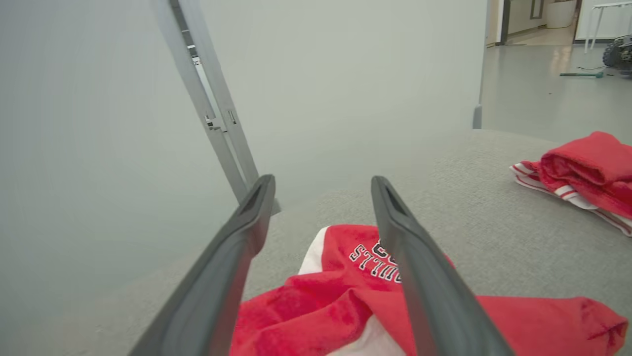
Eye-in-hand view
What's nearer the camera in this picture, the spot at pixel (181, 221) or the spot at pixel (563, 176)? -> The spot at pixel (563, 176).
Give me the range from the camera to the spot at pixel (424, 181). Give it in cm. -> 39.4 cm.
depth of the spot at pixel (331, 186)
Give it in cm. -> 78.2 cm.
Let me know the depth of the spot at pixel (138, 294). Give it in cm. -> 31.4 cm.
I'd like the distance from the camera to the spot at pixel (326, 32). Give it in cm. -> 61.1 cm.
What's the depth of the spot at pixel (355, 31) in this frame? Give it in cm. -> 64.3 cm.
